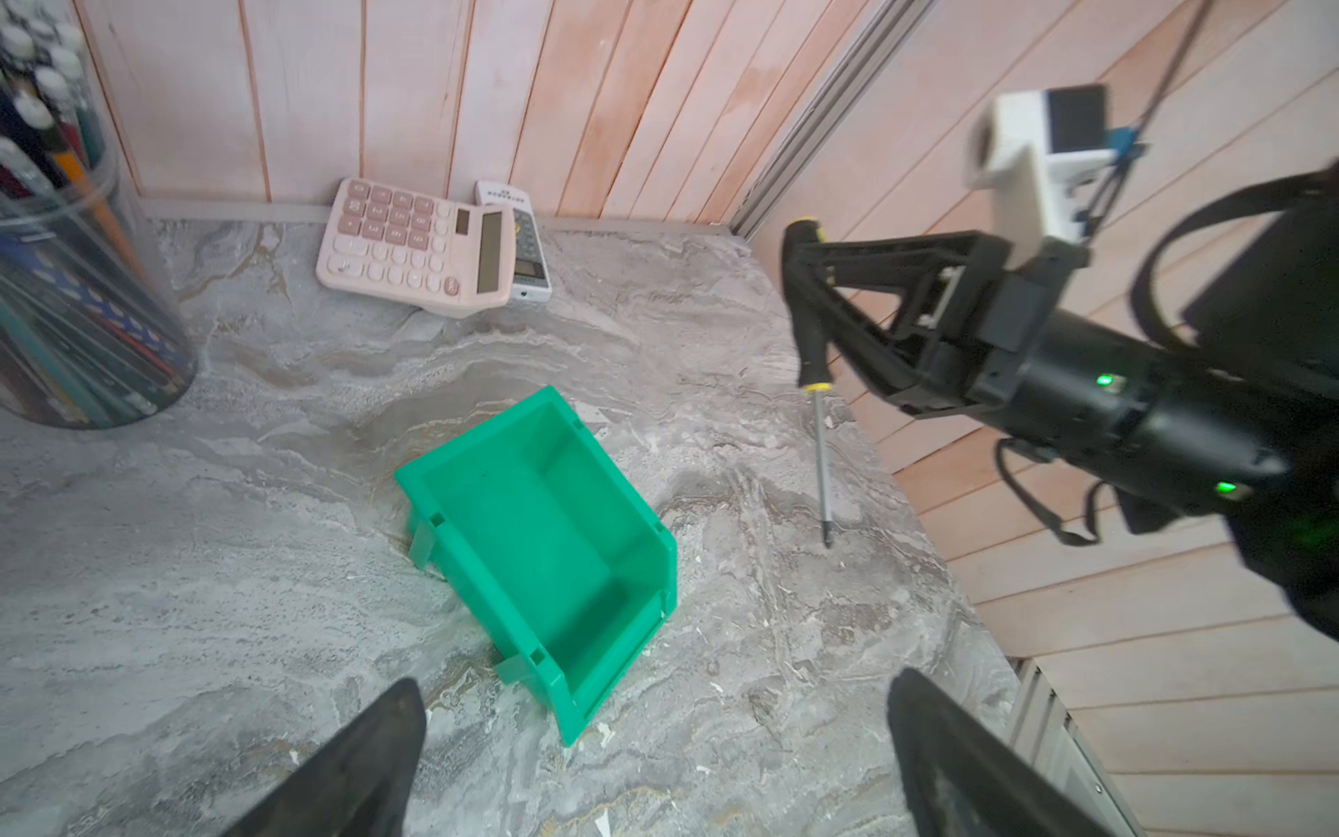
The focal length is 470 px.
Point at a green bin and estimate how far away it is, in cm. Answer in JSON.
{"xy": [532, 521], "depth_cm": 35.4}
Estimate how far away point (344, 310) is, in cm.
35.1
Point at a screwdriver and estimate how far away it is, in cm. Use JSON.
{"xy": [802, 234], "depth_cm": 22.6}
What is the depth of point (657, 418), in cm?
46.5
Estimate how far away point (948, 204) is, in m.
0.565
